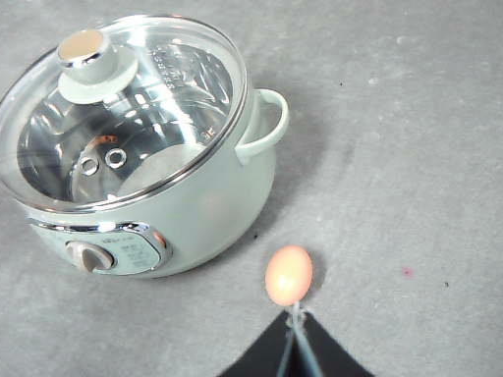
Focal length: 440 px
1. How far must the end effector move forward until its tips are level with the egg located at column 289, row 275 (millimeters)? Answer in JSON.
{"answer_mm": 239}
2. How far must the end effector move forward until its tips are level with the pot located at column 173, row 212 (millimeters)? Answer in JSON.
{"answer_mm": 226}
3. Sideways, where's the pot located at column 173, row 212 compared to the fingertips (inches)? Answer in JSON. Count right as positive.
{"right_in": -4.0}
